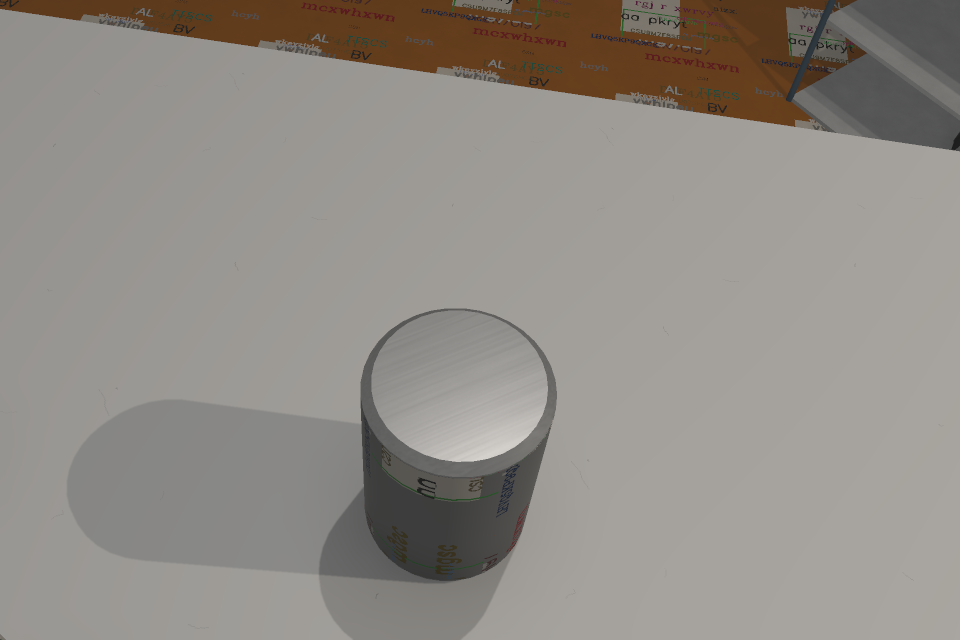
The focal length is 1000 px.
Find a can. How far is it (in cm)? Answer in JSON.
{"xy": [453, 440], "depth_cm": 35.7}
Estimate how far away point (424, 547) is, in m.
0.409
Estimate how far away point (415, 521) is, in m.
0.391
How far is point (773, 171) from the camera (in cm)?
60.4
